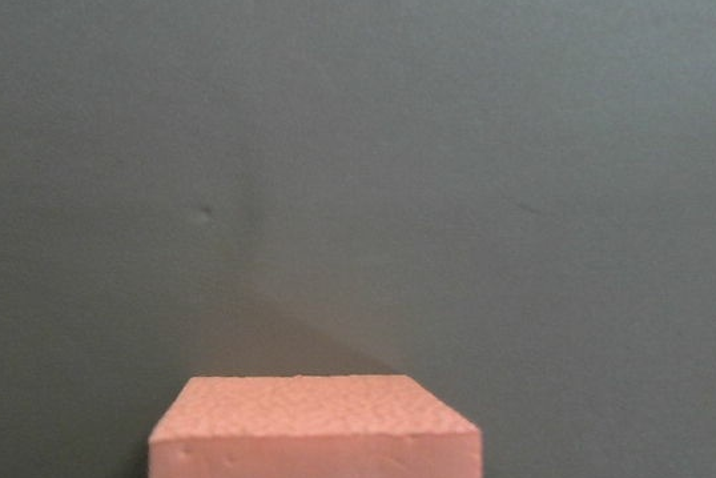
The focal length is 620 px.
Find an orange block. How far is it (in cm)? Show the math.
Location: (314, 469)
Edge pixels: (148, 462), (482, 462)
Span in the image = 482 - 148 = 334 px
Physical span ≈ 6.2 cm
Depth = focal length · physical span / span in the image = 620 · 6.2 / 334 = 11.5 cm
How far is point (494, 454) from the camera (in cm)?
17.6
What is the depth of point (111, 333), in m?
0.170
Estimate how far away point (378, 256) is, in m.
0.178
